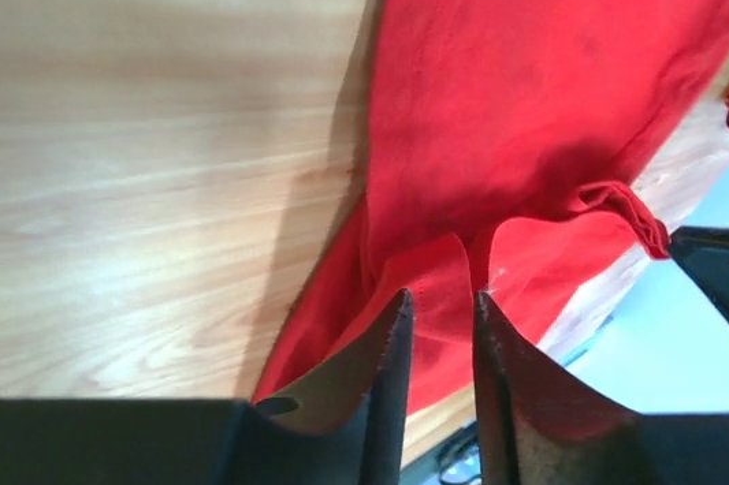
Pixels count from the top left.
(1) Looking at the gripper, is the red cloth at (x=555, y=28) off to its left or its right?
Solution: Right.
(2) What is the remaining forward travel for the fingers to reach the red cloth at (x=555, y=28)? (Unit: cm)
Solution: I'd say 10.0 cm.
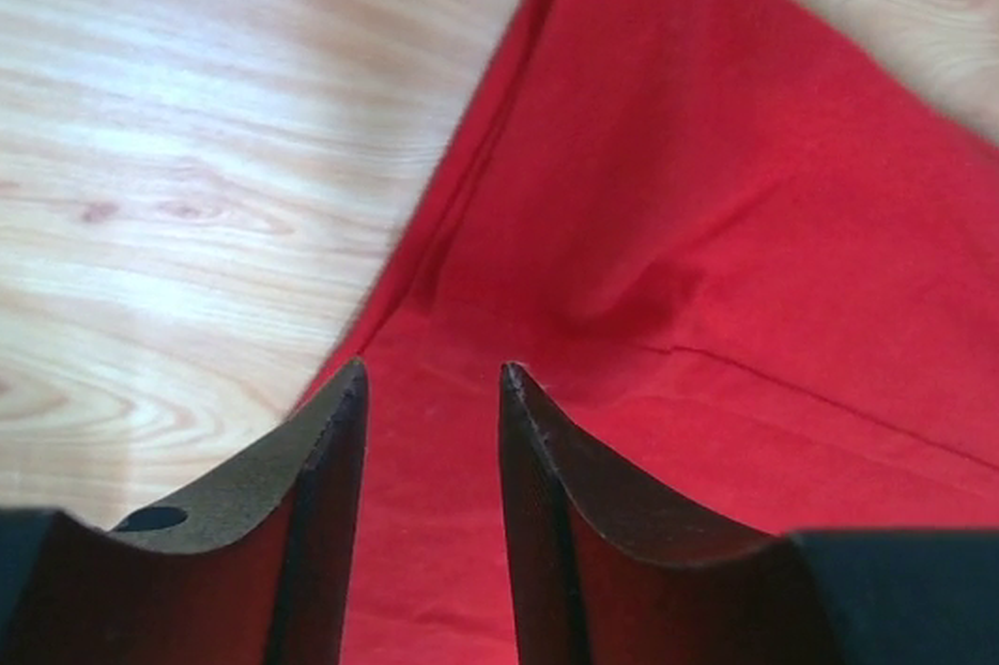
(3) Looking at the gripper, is the red cloth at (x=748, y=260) off to its left or its right?
Solution: Right.
(4) What is the remaining forward travel for the fingers to reach the red cloth? (Unit: cm)
Solution: I'd say 6.3 cm.
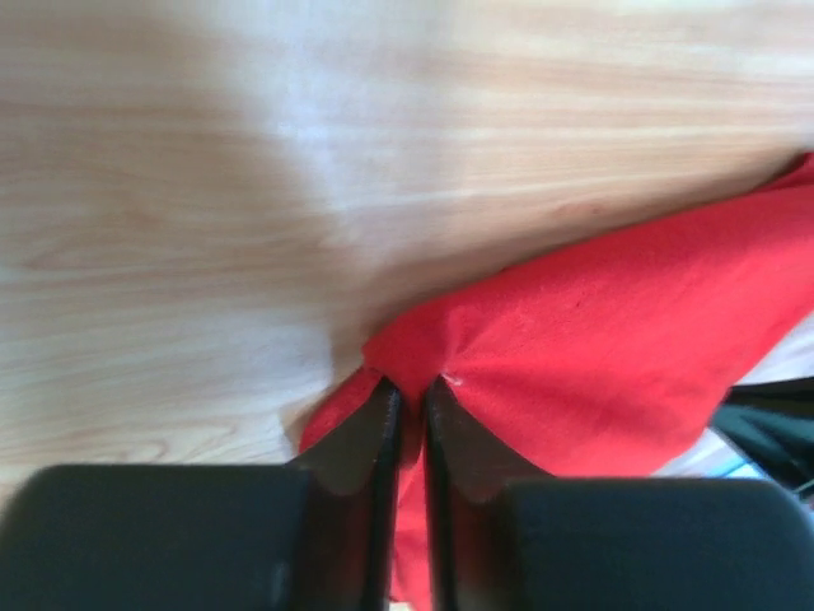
(5) Looking at the gripper, is the red cloth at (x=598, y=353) off to its left or its right?
Solution: Right.
(6) What is the remaining forward travel for the fingers to reach the red cloth? (Unit: cm)
Solution: I'd say 3.2 cm.
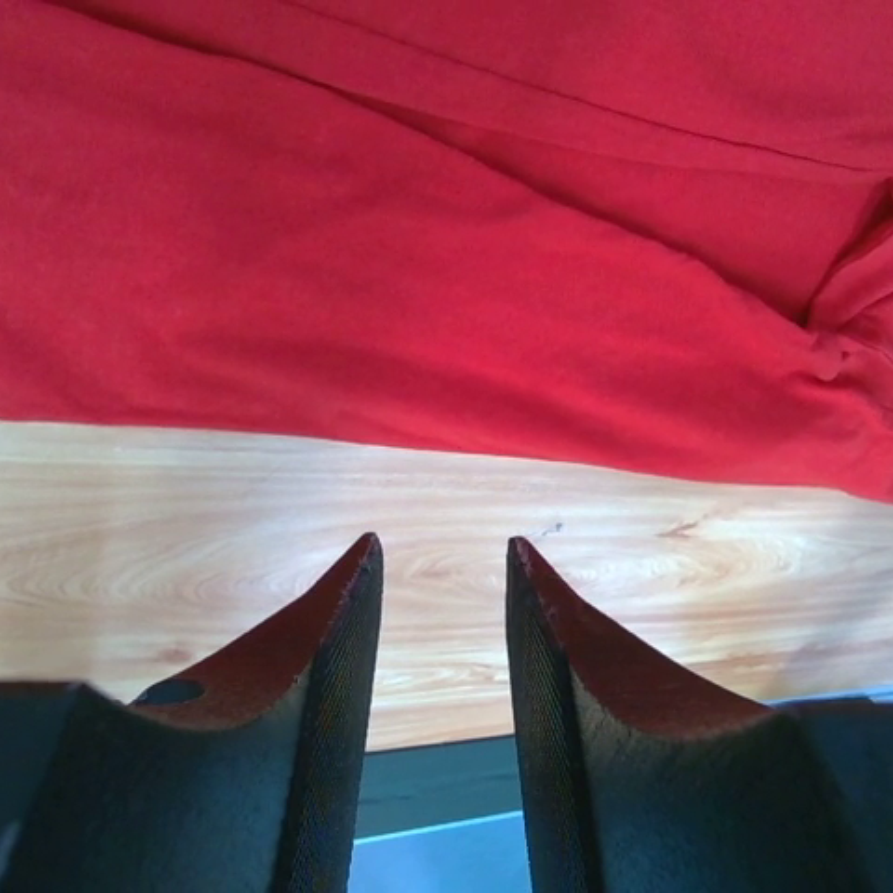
(7) Looking at the gripper, is the red cloth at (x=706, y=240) off to its left or its right?
Solution: Right.
(8) What is the remaining forward travel for the fingers to reach the red cloth? (Unit: cm)
Solution: I'd say 14.7 cm.
